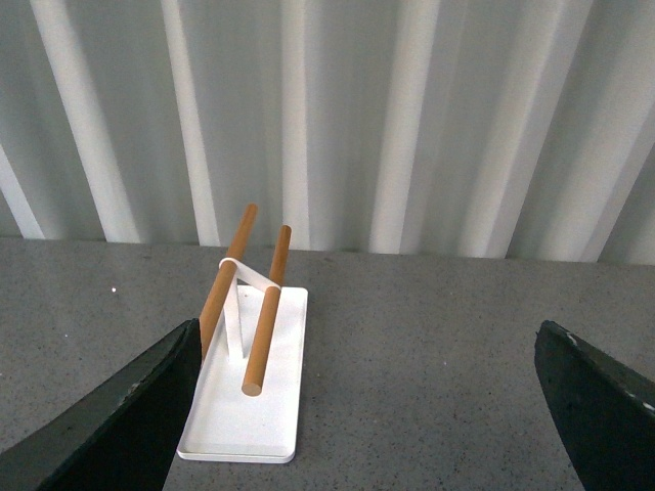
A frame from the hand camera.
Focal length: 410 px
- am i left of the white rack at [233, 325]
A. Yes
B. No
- B
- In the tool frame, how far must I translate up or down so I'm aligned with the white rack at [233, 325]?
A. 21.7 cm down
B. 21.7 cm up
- A
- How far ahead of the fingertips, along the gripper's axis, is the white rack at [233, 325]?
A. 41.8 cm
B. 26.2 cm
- B
